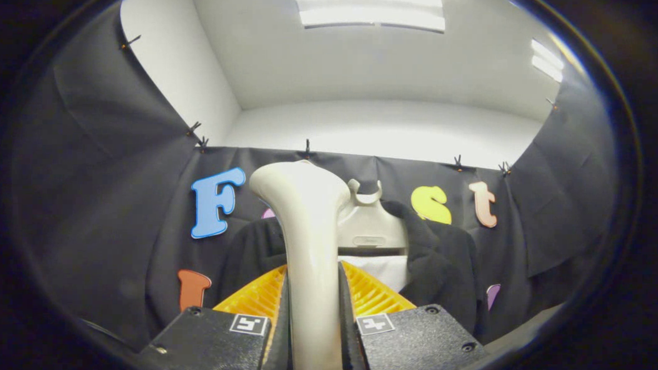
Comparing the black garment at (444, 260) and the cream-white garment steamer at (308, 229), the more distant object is the black garment.
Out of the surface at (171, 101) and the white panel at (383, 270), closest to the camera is the white panel at (383, 270).
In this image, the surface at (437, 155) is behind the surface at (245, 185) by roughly 0.522 m.
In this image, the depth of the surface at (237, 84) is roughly 1.616 m.
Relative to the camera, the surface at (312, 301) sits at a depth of 0.097 m.
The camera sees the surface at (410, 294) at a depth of 0.185 m.
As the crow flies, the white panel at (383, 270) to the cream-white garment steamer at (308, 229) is 0.159 m.
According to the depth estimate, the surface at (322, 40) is 1.198 m from the camera.
